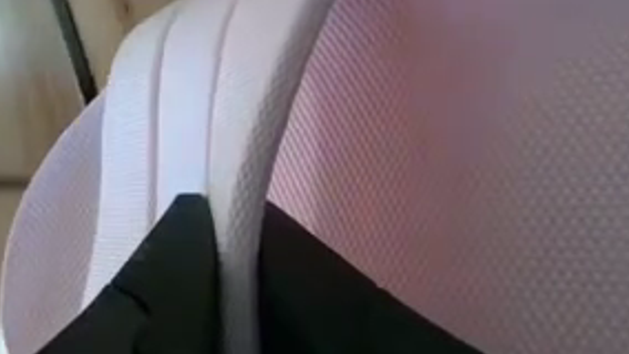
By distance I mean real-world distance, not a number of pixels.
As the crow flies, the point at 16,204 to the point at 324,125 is 333 millimeters.
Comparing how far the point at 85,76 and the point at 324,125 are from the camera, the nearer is the point at 324,125.
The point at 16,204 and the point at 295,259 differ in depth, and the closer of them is the point at 295,259.
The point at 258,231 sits 90 millimeters from the camera.
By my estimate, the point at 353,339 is 68 millimeters from the camera.
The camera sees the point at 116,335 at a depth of 63 millimeters.
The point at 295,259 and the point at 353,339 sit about 18 millimeters from each other.
